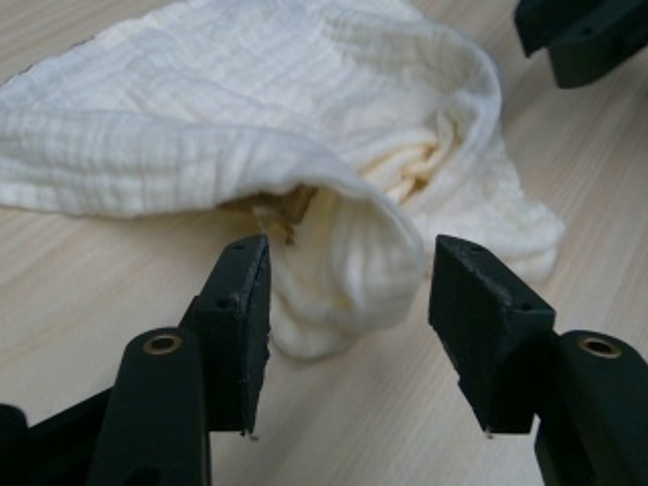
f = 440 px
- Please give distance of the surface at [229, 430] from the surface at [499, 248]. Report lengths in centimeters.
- Looks like 13.7 cm.
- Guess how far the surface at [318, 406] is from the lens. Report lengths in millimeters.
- Somewhere near 146 mm.
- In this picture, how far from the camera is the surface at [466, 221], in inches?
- 7.1 in or so.
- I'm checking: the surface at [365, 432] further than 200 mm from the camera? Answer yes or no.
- No
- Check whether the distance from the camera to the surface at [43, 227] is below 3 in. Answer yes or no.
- No
